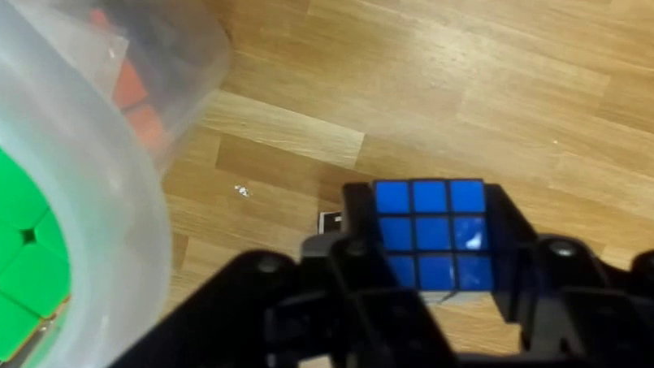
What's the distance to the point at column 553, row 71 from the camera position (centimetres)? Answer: 38.3 cm
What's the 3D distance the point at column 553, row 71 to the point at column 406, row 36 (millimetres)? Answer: 98 mm
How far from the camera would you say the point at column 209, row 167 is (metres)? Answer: 0.410 m
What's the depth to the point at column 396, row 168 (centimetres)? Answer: 40.9 cm
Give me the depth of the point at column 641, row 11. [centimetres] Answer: 36.9 cm
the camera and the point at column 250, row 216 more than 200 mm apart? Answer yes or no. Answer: Yes
